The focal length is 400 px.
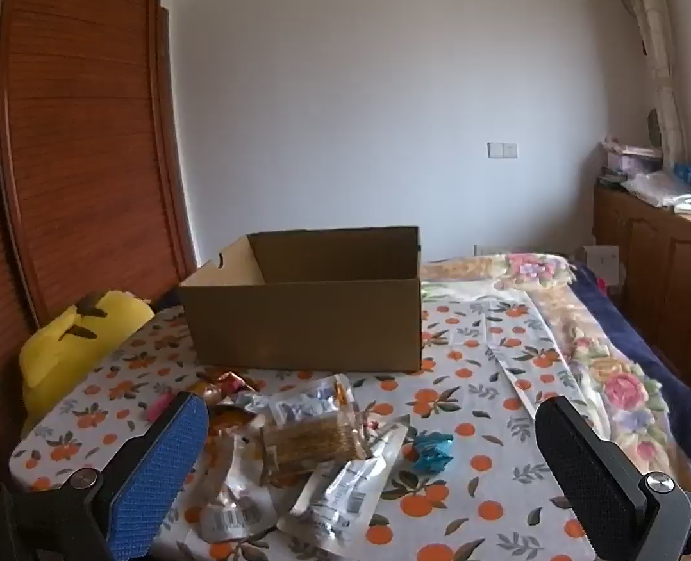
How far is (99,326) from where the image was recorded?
75.0cm

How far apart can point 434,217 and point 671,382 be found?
169.0 centimetres

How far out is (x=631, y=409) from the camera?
24.95 inches

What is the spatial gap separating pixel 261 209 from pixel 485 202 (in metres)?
1.332

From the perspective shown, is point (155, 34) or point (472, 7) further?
point (472, 7)

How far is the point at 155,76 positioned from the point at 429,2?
1517 millimetres

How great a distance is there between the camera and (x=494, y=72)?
185.8 cm

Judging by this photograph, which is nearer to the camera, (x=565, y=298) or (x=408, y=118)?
(x=565, y=298)

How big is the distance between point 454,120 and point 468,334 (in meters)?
1.805

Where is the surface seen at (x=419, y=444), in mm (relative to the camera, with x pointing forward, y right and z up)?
(349, 69, -157)

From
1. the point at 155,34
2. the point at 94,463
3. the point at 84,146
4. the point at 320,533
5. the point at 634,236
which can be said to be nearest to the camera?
the point at 320,533

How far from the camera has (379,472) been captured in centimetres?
31.4

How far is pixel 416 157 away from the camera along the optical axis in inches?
83.06

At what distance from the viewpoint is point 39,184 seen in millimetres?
749

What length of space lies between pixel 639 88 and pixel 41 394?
2964mm

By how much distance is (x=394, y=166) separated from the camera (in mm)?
2147

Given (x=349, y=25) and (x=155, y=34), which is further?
(x=349, y=25)

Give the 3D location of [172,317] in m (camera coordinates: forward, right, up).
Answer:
(0.683, -0.323, -0.069)

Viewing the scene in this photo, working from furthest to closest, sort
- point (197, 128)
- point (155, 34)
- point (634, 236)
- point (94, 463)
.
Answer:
point (197, 128)
point (634, 236)
point (155, 34)
point (94, 463)

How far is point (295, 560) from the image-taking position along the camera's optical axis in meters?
0.244

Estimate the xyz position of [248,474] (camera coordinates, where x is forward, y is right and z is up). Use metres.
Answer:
(0.322, -0.091, -0.177)

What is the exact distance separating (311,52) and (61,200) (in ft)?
5.434

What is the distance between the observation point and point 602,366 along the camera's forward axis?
0.778m
